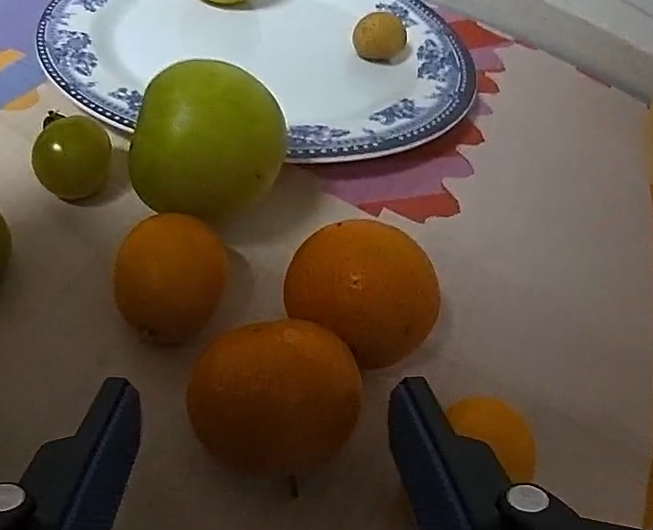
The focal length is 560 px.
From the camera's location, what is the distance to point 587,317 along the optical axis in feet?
0.64

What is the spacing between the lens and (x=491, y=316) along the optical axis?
0.19 meters

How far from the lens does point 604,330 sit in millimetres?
193

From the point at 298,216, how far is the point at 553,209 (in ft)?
0.38

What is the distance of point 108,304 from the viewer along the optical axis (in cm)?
15.8

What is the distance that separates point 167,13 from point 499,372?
0.24m

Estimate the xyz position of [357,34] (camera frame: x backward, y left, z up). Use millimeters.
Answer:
(-265, -18, 115)

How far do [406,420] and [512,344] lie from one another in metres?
0.09

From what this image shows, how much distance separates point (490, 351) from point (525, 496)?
0.10 metres

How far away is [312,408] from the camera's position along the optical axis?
11.6cm

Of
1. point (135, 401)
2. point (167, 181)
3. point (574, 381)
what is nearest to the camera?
point (135, 401)

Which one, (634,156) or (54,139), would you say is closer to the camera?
(54,139)

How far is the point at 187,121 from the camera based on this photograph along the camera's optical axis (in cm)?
14.4

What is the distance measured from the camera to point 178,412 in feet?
0.47

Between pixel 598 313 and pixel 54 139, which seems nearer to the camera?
pixel 54 139

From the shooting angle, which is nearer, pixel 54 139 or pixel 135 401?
pixel 135 401

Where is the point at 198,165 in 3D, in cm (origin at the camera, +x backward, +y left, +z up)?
(-14.6, 3.4, 2.7)

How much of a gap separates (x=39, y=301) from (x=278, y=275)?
0.07 meters

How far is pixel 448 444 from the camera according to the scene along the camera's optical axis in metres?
0.09

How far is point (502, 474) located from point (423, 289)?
0.06 metres

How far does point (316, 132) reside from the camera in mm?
213

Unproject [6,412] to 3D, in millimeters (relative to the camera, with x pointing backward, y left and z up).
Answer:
(-129, 84, -41)

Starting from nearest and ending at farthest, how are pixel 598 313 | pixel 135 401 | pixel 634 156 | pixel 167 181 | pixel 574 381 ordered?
1. pixel 135 401
2. pixel 167 181
3. pixel 574 381
4. pixel 598 313
5. pixel 634 156
